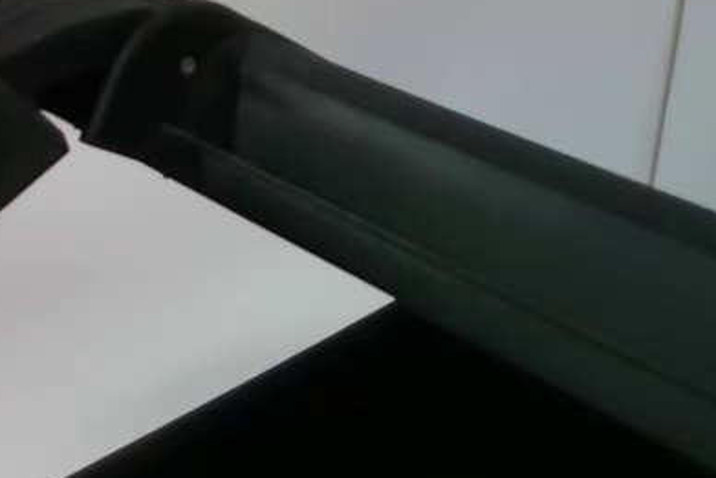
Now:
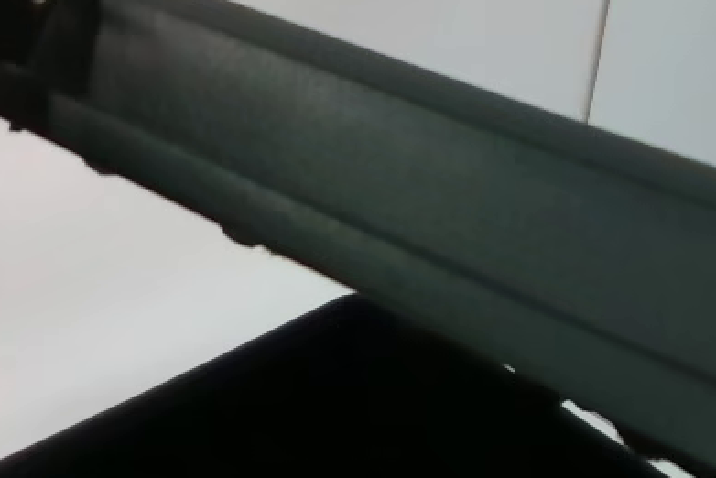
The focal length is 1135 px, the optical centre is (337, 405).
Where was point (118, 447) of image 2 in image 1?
[226, 427]
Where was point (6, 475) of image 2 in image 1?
[129, 454]
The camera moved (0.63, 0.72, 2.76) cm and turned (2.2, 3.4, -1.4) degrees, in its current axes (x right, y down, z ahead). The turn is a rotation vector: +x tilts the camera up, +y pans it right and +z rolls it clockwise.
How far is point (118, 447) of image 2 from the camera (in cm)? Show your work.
In image 1: (226, 427)
Lens distortion: small
With the camera's turn undone = (226, 427) rotated by (-2.2, -3.4, 1.4) degrees = (156, 467)
Parallax in x = 156 - 118 = 38 px
Pixels from centre = 156 - 337 = -181 px
Depth = (focal length * move right - pixels from centre * move ahead) / parallax = (1135 * 0.63 - (-181) * 2.76) / 38 = (715.05 - (-499.56)) / 38 = 1214.61 / 38 = 32.0 cm
